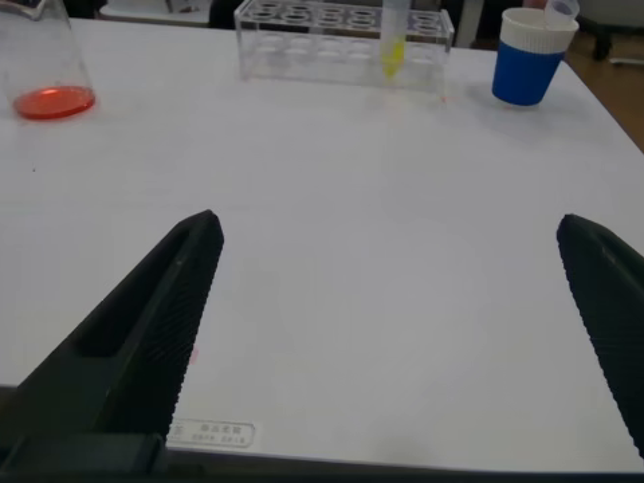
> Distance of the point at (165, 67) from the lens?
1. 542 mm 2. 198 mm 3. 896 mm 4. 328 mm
1
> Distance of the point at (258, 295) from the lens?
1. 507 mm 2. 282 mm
2
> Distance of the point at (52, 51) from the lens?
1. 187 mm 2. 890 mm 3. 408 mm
3
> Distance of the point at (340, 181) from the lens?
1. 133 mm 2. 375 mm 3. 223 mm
2
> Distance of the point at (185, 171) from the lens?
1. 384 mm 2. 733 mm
1
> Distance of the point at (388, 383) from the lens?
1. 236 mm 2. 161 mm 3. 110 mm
1
